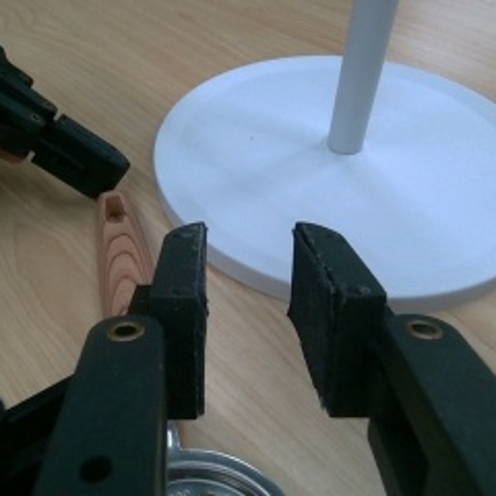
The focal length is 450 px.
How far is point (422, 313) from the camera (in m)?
0.184
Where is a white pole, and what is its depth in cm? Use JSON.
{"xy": [354, 87], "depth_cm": 21.4}
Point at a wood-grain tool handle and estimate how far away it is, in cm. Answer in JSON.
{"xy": [122, 251], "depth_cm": 18.9}
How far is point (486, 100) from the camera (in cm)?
27.2
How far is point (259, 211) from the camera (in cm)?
21.3
